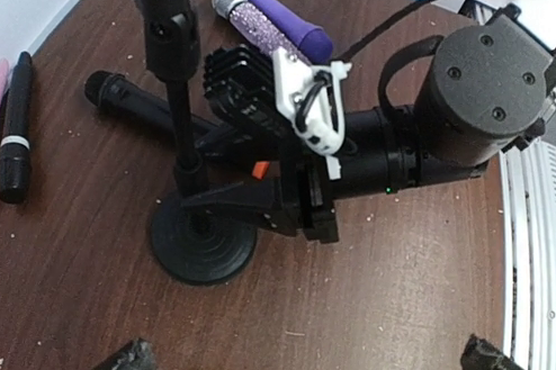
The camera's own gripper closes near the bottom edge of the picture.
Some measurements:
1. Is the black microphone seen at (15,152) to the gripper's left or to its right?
left
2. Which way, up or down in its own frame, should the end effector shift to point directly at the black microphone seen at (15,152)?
down
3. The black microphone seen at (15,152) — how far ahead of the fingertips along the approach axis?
about 24.6 cm
